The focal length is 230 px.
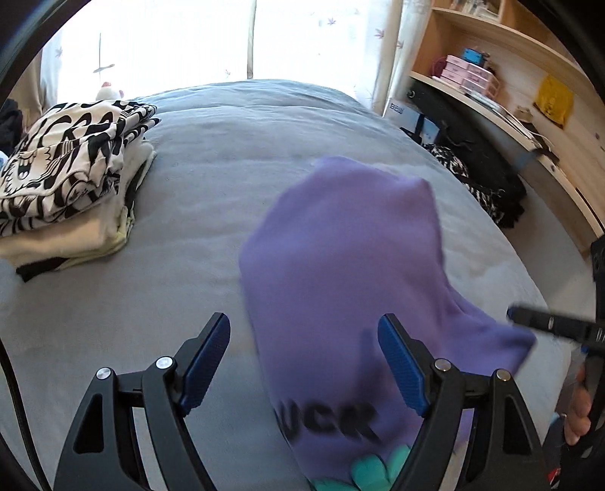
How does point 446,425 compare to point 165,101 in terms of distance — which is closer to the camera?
point 446,425

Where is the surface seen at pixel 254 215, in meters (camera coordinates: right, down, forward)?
(-0.067, -0.059, 0.325)

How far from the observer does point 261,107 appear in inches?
23.32

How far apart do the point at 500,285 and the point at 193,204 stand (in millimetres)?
574

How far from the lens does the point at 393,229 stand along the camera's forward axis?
17.0 cm

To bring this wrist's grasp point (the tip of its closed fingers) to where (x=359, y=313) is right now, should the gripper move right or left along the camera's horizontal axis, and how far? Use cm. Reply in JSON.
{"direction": "right", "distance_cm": 3.8}

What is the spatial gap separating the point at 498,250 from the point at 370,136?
1.532 ft

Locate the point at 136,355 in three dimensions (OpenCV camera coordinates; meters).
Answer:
(-0.168, 0.101, 0.177)

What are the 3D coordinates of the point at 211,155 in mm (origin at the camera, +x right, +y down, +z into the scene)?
(-175, -196, 400)

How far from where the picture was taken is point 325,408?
12.6 cm

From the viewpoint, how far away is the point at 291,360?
0.143m

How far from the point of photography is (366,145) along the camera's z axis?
552mm

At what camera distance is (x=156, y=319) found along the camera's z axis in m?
0.206

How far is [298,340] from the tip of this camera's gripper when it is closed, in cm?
2.5

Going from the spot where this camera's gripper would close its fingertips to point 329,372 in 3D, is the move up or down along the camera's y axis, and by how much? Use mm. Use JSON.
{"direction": "down", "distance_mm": 38}

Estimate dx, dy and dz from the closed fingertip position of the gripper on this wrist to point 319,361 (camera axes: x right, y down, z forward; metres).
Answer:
(0.012, 0.032, 0.006)

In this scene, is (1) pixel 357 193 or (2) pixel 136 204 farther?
(2) pixel 136 204

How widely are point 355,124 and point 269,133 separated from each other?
300 mm

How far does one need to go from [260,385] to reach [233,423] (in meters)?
0.046

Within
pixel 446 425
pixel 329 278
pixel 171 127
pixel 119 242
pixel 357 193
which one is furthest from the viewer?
pixel 171 127

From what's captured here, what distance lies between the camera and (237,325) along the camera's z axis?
0.724 ft

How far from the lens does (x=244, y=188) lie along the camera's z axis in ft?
1.170

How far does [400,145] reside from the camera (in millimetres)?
608

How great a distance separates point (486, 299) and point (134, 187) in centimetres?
63.0

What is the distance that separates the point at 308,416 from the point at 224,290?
0.160 m

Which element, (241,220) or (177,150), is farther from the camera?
(177,150)

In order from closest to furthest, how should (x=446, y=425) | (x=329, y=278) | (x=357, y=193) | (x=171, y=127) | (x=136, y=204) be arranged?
1. (x=446, y=425)
2. (x=329, y=278)
3. (x=357, y=193)
4. (x=136, y=204)
5. (x=171, y=127)
